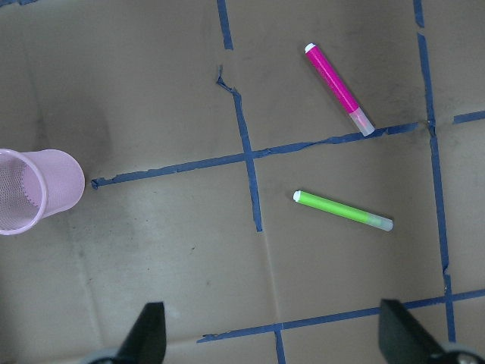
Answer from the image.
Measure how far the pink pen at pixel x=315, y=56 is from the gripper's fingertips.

34.9 centimetres

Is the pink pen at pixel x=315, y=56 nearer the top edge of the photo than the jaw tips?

yes

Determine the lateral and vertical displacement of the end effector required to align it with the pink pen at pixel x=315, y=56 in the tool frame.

right: 7.4 centimetres, up: 18.6 centimetres

